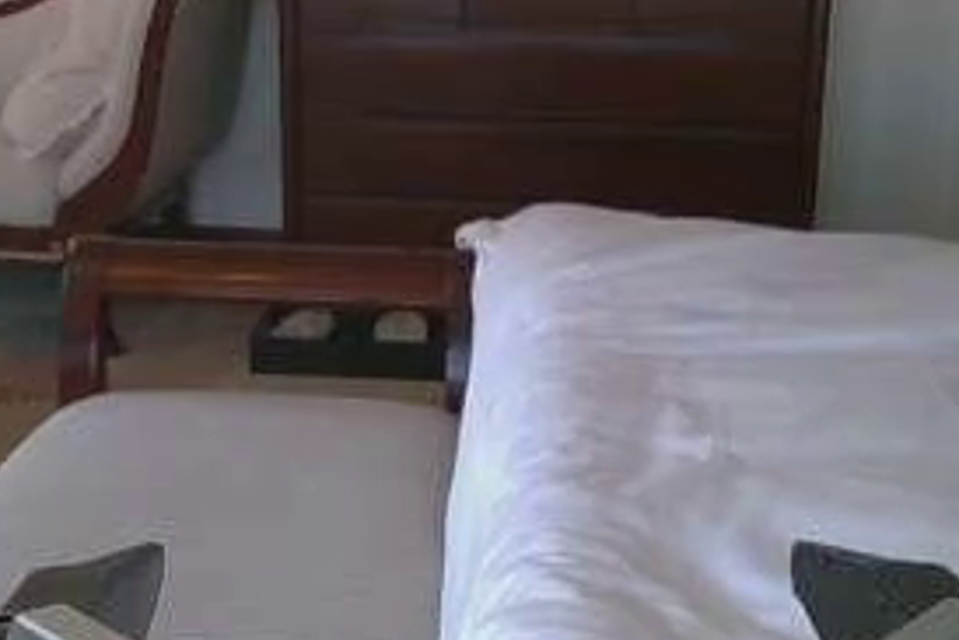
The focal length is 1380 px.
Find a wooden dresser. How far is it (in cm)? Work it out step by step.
Position in the image: (481, 64)
Edges: (285, 80), (820, 80)
Size in pixels = 820 - 285 = 535 px
True size: about 114.8 cm
Depth = focal length * true size / size in pixels = 1380 * 114.8 / 535 = 296.1 cm
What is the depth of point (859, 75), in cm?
337.0
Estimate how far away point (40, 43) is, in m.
3.441
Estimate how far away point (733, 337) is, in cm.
116.5
